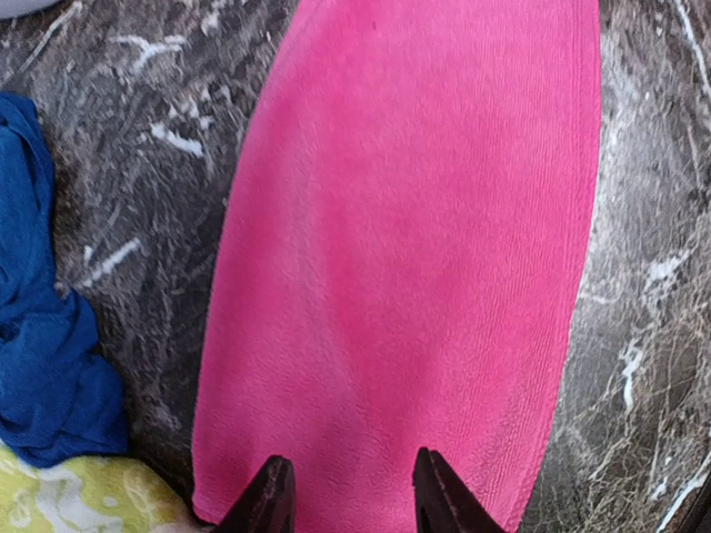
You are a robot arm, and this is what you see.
Which is nearer in depth, the surface at <142, 352> or the surface at <369, 319>?
Answer:
The surface at <369, 319>.
How far off is the surface at <643, 426> from the surface at <241, 61>?
Answer:
25.6 centimeters.
I'm trying to figure out if the surface at <241, 61> or the surface at <657, 282> is closer to the camera. Which?
Answer:
The surface at <657, 282>.
Range to the surface at <330, 94>?
Answer:
14.7 centimeters.
Give me the range from the camera to the surface at <643, 426>.
Answer:
12.4 centimeters.
What's the depth of the surface at <339, 423> in this frame?
Answer:
14.4 centimeters.
